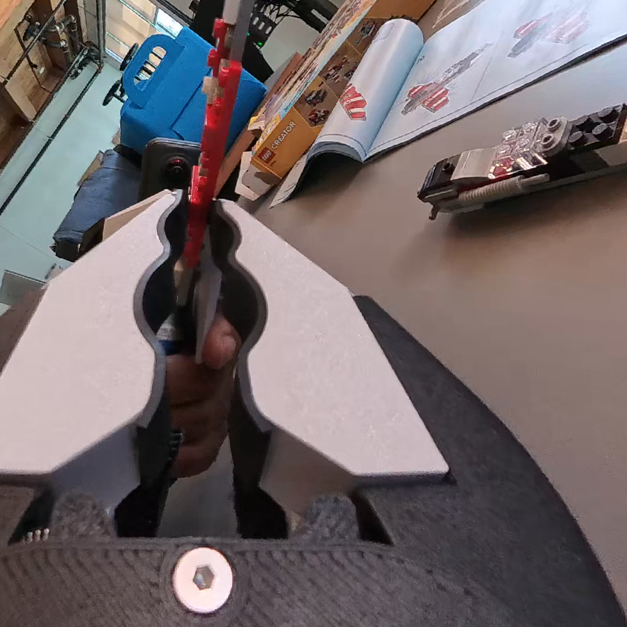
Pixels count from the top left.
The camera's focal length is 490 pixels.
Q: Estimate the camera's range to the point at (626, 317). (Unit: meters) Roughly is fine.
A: 0.17 m.
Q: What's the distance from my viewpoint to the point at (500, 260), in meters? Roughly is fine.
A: 0.22 m.
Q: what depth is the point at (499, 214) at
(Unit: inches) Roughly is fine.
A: 9 in.
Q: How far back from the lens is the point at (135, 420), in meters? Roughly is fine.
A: 0.07 m.
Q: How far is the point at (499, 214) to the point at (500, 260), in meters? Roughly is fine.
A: 0.03 m.
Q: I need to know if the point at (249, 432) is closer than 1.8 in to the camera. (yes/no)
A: No.
